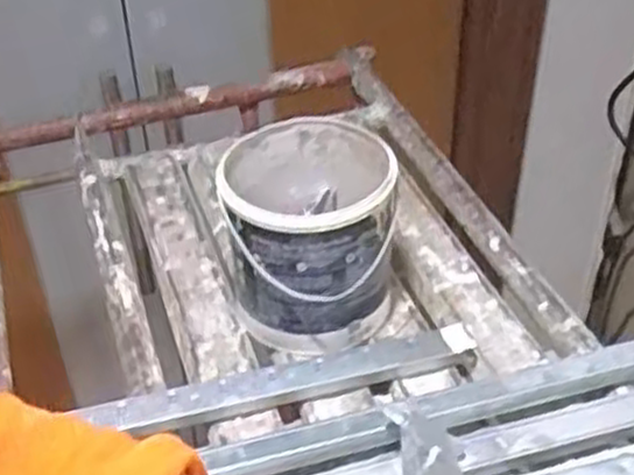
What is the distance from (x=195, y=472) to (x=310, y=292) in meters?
0.590

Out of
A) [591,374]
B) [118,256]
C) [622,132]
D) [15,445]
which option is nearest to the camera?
[15,445]

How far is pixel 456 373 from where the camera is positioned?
0.951 meters

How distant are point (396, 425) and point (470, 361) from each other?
0.154 metres

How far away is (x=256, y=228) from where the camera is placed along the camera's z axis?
0.882 meters

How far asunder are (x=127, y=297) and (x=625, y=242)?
190.4 centimetres

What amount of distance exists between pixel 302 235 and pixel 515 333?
11.32 inches

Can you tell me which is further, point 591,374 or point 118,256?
point 118,256

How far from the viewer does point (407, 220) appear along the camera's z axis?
116.0 centimetres

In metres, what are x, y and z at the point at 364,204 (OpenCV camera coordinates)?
(0.046, -0.033, 0.869)

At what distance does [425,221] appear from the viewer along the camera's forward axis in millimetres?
1155

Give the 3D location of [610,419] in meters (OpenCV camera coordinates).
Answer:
(0.283, 0.176, 0.861)

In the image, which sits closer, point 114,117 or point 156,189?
point 156,189

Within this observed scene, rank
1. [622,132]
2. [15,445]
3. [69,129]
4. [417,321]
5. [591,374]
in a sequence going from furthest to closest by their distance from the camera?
[622,132], [69,129], [417,321], [591,374], [15,445]

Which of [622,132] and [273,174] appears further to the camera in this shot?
[622,132]

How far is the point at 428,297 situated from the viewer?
3.413 ft

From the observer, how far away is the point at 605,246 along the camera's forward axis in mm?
2622

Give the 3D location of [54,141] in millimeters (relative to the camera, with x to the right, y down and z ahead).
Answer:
(-418, -153, 1401)

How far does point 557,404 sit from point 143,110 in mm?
828

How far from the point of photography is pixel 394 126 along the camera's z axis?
1.321 metres

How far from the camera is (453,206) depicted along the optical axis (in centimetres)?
117.1

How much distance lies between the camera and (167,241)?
114.3 centimetres

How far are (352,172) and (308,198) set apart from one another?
2.45 inches
